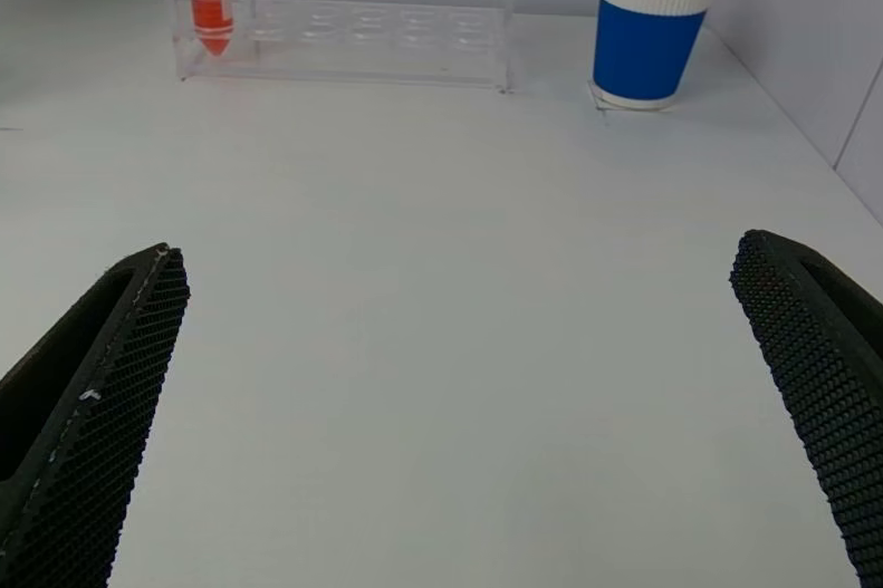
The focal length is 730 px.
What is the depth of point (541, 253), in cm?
36.7
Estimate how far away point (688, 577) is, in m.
0.230
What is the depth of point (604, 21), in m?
0.483
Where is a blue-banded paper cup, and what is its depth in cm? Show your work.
Location: (653, 6)
Edge pixels: (598, 23), (696, 32)
Span in pixels = sqrt((696 - 598)**2 + (32 - 23)**2) = 98 px
Physical span ~ 6.3 cm
Depth = focal length * physical span / span in pixels = 730 * 6.3 / 98 = 46.9 cm
